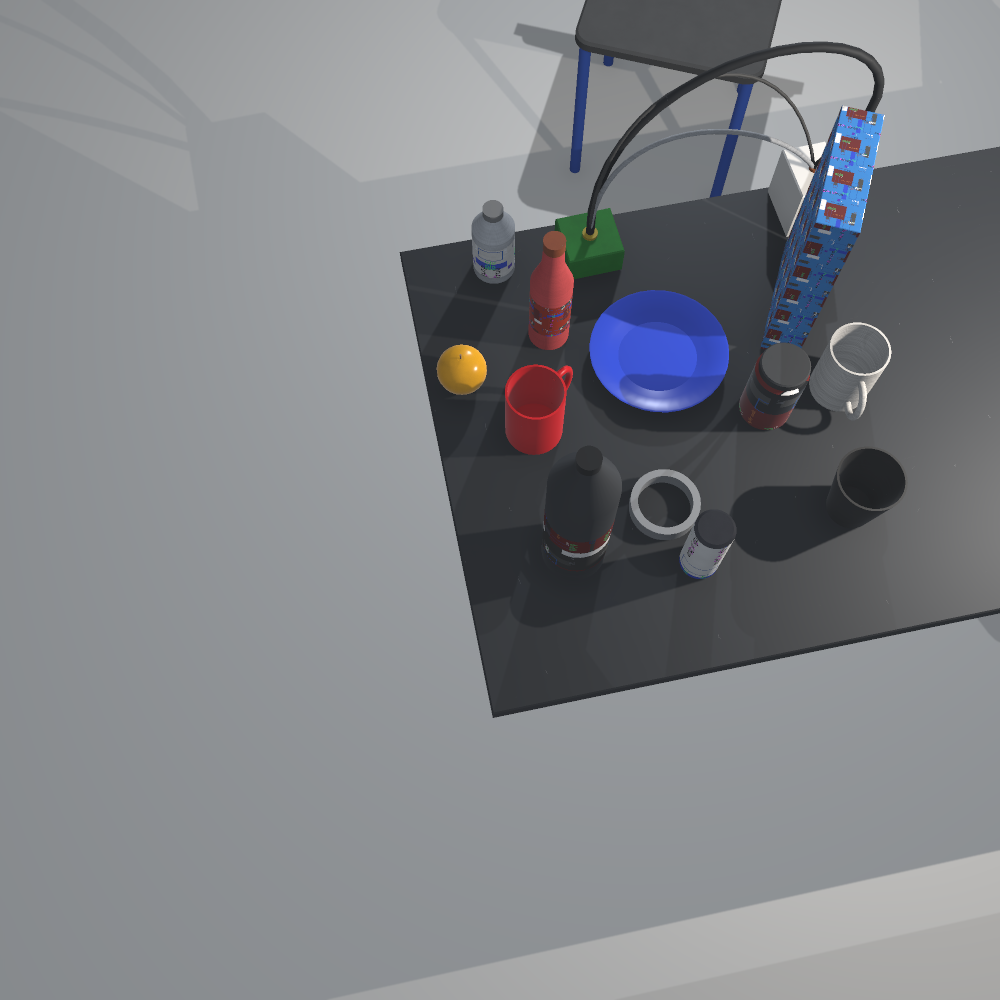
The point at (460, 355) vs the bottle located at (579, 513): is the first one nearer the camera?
no

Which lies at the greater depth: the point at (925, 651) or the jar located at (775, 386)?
the point at (925, 651)

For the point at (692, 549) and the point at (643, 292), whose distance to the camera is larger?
the point at (643, 292)

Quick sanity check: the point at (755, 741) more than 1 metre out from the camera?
yes

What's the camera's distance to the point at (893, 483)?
1.42 metres

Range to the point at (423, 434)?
2.57 metres

